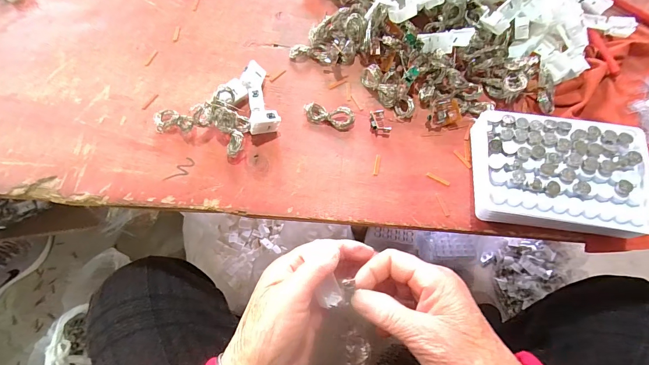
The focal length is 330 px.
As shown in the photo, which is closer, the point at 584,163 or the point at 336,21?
the point at 584,163

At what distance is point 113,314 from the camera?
328 mm

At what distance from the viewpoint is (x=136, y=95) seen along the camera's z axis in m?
0.347

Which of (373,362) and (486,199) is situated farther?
(373,362)

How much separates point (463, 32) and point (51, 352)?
0.565 meters

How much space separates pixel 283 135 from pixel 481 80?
0.215m

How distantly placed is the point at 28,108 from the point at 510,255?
2.775 ft

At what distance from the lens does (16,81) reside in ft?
1.167

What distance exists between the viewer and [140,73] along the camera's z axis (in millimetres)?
360

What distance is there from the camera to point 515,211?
0.265 metres

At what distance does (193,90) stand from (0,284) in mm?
781

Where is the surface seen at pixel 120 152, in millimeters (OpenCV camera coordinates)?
(-197, -29, 317)

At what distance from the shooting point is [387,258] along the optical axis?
251mm

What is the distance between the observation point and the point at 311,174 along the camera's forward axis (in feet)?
1.007

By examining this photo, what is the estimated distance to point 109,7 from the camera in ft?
1.350

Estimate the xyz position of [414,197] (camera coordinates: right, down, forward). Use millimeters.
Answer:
(82, 13, 298)

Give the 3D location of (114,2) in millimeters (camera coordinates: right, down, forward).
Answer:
(-265, -227, 415)

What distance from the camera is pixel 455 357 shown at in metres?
0.205

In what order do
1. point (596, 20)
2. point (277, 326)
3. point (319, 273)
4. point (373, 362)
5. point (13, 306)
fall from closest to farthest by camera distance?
point (277, 326) < point (319, 273) < point (373, 362) < point (596, 20) < point (13, 306)

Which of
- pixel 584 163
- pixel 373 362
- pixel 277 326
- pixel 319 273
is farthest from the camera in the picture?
pixel 373 362

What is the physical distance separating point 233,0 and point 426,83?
0.843 feet

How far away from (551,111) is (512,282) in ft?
1.663
